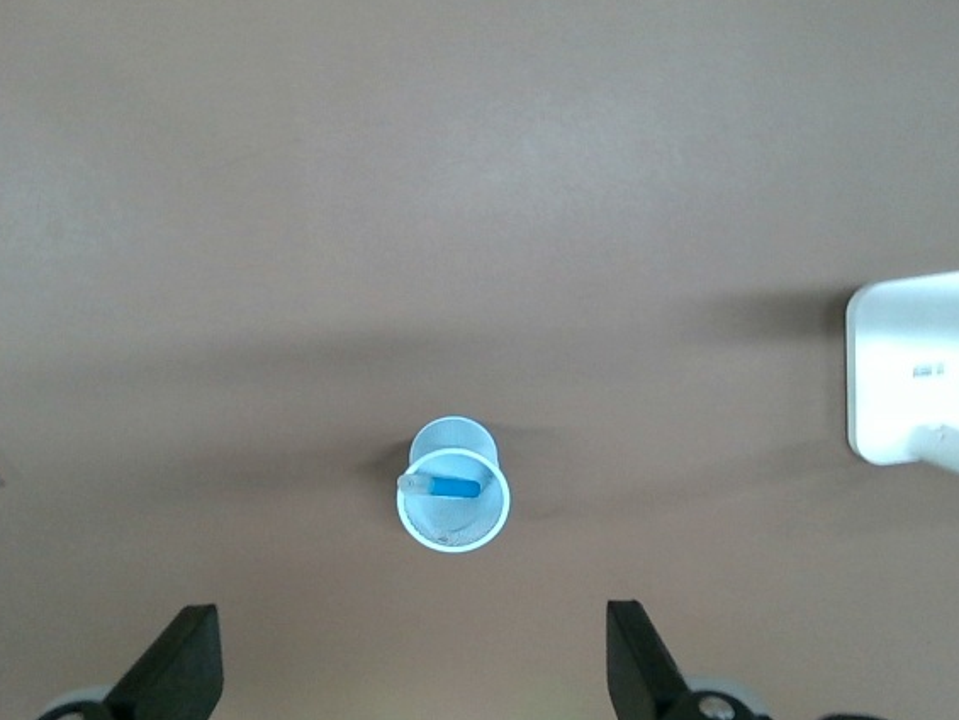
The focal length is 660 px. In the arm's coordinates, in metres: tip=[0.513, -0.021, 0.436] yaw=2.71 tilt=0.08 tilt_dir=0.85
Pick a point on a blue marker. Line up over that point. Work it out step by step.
Blue marker: pixel (413, 483)
Spot straight below the gripper: (451, 346)
Offset right in the image ≈ -0.031 m
Offset up in the image ≈ -0.098 m
Image right, in the arm's axes = (cos(yaw), sin(yaw)) = (cos(2.71), sin(2.71)) = (-0.908, 0.418)
Image up, in the arm's axes = (-sin(yaw), cos(yaw)) = (-0.418, -0.908)
Move = offset right × image right + offset up × image up = -0.031 × (-0.908, 0.418) + (-0.098) × (-0.418, -0.908) = (0.069, 0.076) m
Target = tip + move = (0.513, -0.021) + (0.069, 0.076) = (0.582, 0.055) m
Length of the move = √(0.069² + 0.076²) = 0.103 m
Lined up to begin with (within 0.02 m)? 0.103 ≥ 0.02, so no
